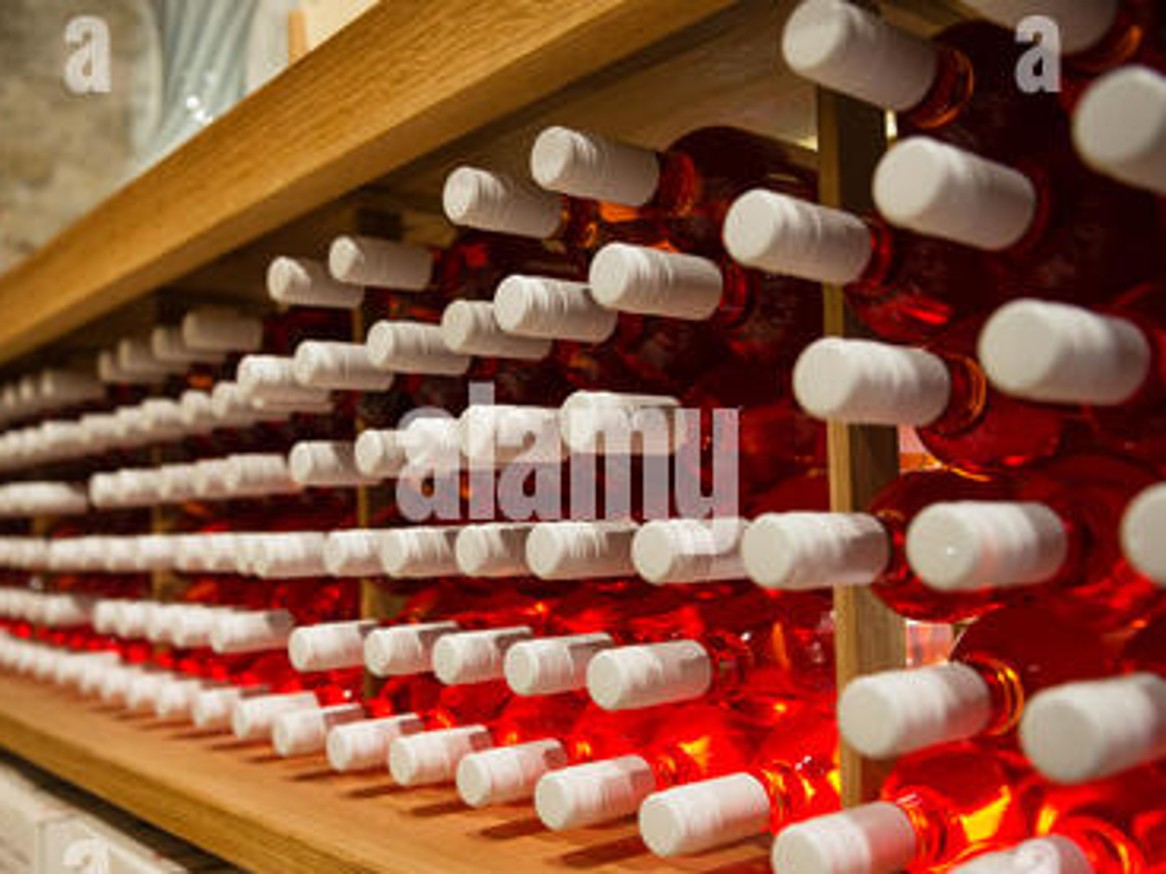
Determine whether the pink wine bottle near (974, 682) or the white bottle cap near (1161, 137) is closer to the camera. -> The white bottle cap
